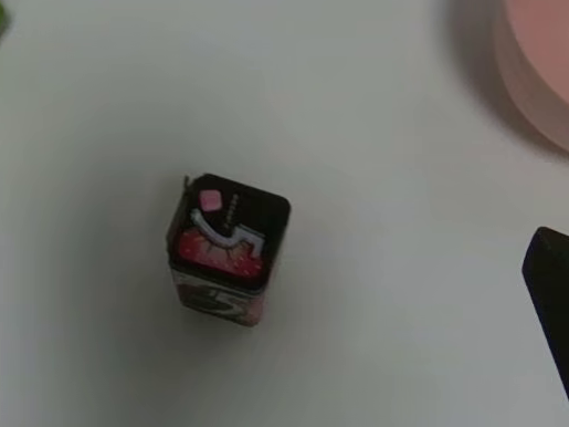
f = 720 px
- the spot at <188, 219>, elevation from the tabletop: 8.3 cm
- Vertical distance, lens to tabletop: 35.3 cm
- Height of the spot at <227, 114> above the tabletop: 0.0 cm
